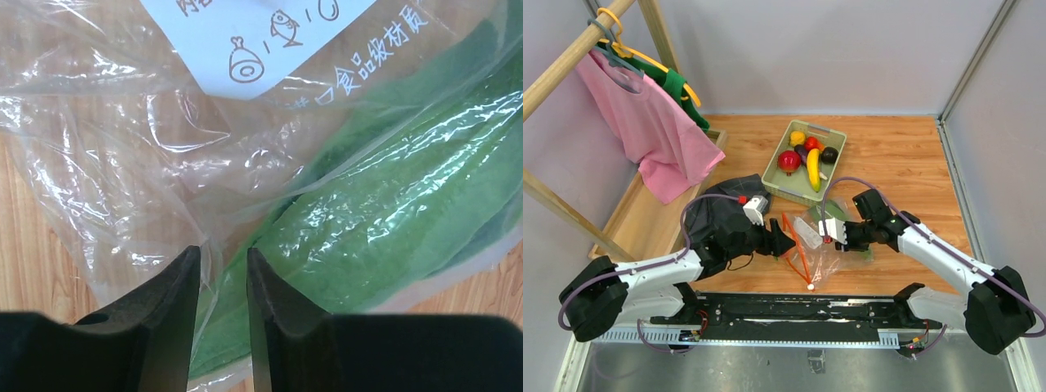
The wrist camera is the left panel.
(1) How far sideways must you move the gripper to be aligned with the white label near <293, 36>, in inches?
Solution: 0.9 in right.
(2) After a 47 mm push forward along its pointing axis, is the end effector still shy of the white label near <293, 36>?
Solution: No.
